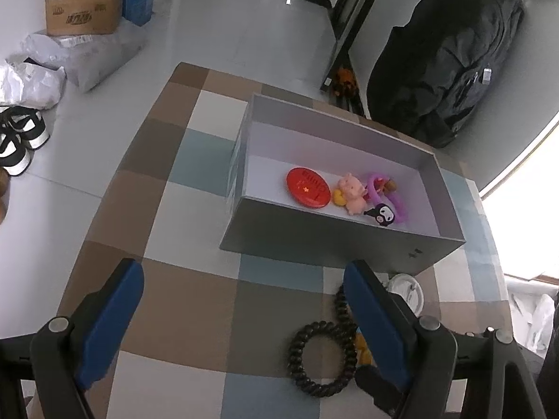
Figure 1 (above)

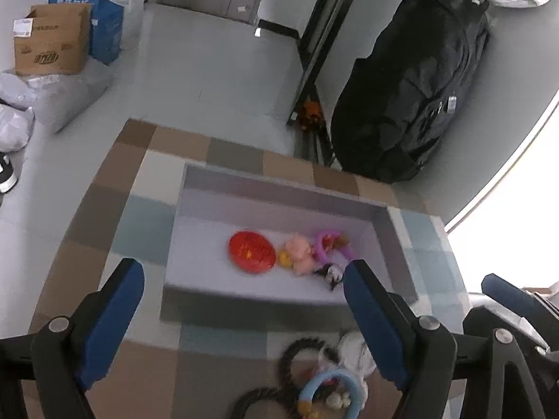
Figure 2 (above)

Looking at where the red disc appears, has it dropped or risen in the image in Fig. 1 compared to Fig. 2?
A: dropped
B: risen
B: risen
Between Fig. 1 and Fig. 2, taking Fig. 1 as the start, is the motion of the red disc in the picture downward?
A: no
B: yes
B: yes
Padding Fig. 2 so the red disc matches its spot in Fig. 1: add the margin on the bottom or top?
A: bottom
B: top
A: bottom
